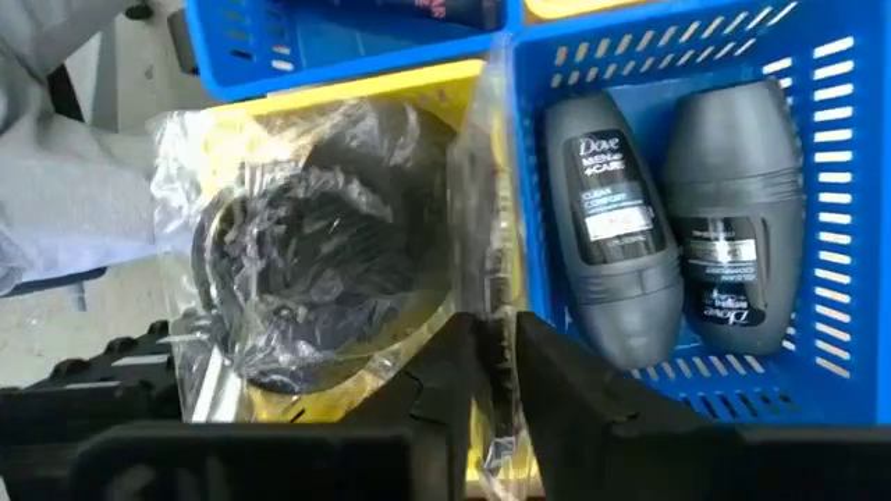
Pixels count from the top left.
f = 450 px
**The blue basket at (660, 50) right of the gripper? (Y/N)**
Y

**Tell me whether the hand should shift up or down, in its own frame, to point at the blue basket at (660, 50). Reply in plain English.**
In gripper coordinates, the vertical direction toward the blue basket at (660, 50) is up.

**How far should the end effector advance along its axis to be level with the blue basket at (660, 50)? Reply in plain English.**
The remaining forward travel before the fingers are even with the blue basket at (660, 50) is 8.1 centimetres.

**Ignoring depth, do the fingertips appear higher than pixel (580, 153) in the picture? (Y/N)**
N.

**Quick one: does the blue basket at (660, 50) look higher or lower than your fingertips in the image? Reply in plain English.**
The blue basket at (660, 50) is higher in the image.

